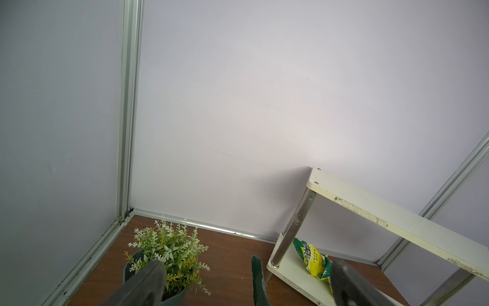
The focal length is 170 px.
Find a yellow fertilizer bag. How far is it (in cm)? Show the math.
Pixel: (318, 265)
Edges: (306, 268), (317, 250)
Size in the image = sqrt((317 - 306)^2 + (268 - 250)^2) = 21 px
True size: about 6.5 cm
Depth = focal length * true size / size in the image = 170 * 6.5 / 21 = 52.6 cm
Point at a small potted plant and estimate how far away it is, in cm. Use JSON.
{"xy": [165, 244], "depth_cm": 33.9}
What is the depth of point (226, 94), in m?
0.511
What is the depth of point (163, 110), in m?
0.519
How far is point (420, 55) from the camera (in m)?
0.503
